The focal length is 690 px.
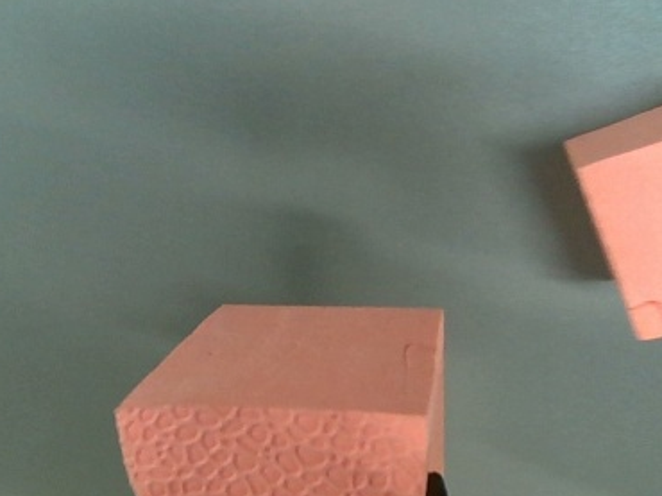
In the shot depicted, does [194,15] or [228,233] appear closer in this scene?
[194,15]

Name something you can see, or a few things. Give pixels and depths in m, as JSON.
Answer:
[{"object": "orange block", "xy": [290, 419], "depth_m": 0.124}]

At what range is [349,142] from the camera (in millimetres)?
275

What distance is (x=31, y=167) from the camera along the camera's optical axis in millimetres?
313

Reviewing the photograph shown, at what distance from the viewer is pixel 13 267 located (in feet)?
1.08

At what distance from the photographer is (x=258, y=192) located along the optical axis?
11.41 inches

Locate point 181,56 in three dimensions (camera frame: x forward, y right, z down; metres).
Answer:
(0.282, -0.061, -0.078)

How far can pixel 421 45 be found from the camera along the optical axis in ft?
0.85

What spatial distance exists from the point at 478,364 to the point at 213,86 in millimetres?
158

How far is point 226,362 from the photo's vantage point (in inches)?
5.80

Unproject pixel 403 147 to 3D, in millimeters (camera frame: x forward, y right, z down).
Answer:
(271, 28, -39)

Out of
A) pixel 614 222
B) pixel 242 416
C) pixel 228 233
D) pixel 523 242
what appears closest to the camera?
pixel 242 416

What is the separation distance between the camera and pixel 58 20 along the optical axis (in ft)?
0.95

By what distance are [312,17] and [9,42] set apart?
0.14 m

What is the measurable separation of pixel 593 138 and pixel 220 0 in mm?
150

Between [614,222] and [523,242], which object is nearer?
[614,222]

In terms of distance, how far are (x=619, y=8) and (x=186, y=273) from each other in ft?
0.66

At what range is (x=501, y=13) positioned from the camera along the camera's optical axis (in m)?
0.25
